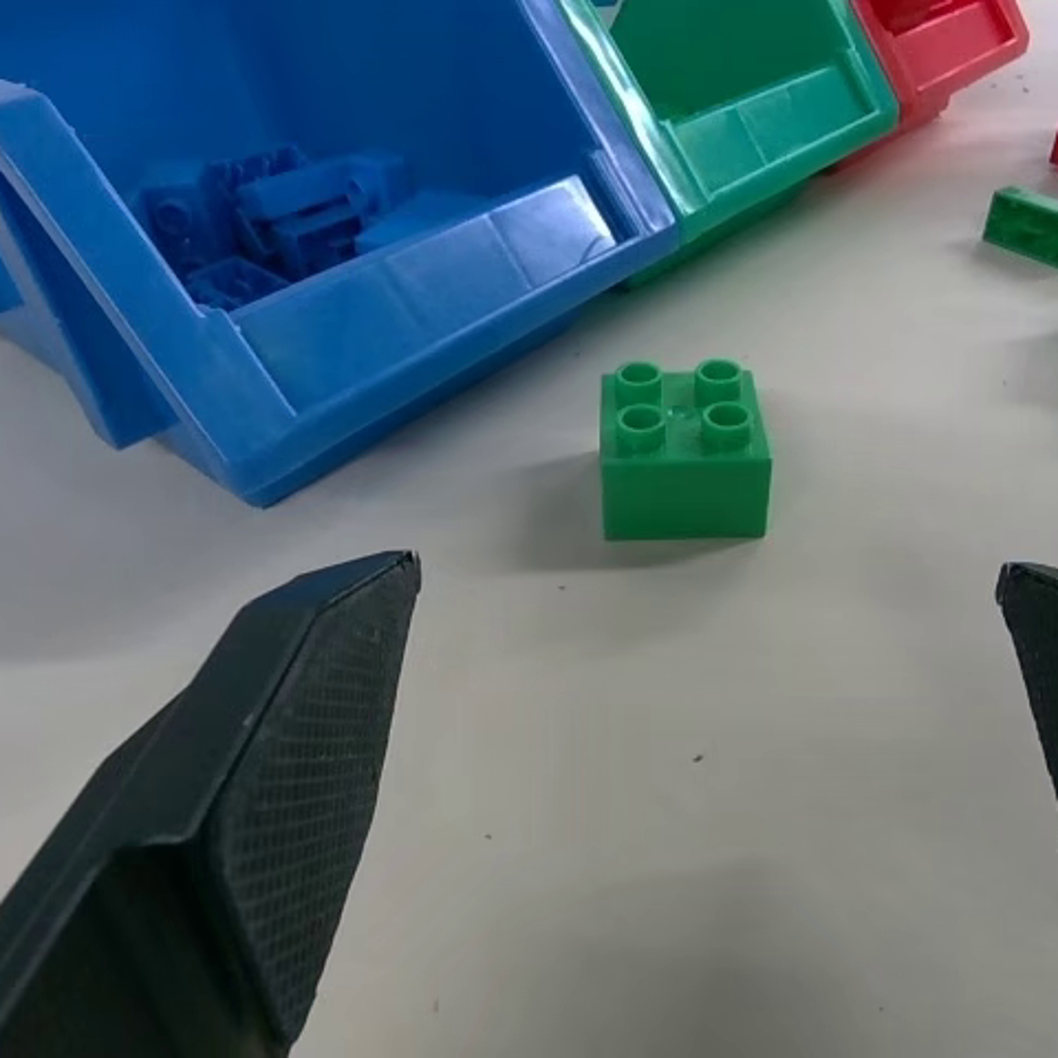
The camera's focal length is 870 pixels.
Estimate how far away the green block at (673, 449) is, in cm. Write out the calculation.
Actual span ≈ 3.1 cm
Edge pixels: (600, 449), (770, 449)
Span in the image = 770 − 600 = 170 px
Distance = focal length × actual span / span in the image = 870 × 3.1 / 170 = 15.9 cm
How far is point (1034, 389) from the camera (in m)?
0.208
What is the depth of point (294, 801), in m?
0.068
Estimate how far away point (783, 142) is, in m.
0.243
